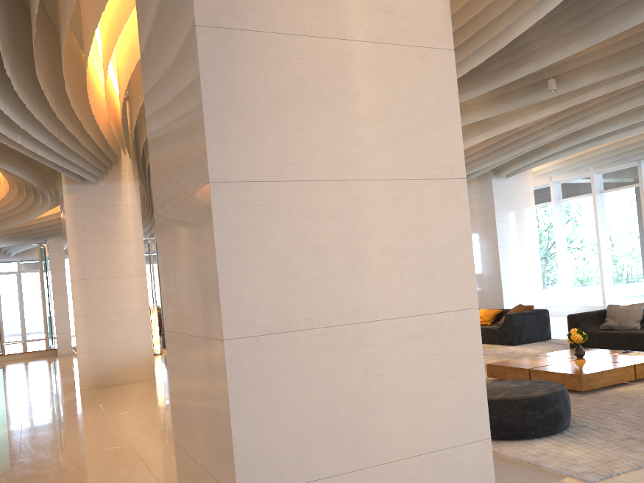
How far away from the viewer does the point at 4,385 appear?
13.2 metres

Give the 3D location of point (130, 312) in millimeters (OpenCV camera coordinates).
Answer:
(-3370, 1260, 11701)

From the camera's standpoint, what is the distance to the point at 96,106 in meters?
9.41

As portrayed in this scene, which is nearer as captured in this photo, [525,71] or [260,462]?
[260,462]

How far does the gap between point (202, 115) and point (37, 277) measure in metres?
26.9

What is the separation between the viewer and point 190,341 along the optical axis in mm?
3107

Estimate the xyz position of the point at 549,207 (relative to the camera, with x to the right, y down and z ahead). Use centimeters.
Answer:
(607, -92, 1715)

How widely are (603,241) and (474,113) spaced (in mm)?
8168

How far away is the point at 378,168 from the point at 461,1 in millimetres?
3732

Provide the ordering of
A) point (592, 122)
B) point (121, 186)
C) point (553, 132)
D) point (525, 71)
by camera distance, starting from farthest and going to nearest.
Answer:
point (121, 186)
point (553, 132)
point (592, 122)
point (525, 71)

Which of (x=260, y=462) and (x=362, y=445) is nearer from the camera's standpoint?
(x=260, y=462)

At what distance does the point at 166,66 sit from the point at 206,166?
0.82 metres

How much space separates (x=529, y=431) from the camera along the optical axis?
201 inches

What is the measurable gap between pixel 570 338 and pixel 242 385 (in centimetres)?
625

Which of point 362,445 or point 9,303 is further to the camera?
point 9,303

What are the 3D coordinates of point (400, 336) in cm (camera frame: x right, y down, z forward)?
(35, 43, 290)

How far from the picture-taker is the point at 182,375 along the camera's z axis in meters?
3.35

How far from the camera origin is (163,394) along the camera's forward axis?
32.2 feet

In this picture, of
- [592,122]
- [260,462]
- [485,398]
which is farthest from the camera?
[592,122]

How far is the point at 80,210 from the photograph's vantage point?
37.9 feet

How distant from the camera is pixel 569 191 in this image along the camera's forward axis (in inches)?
649

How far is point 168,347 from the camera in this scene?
363cm

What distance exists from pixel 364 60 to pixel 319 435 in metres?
1.65
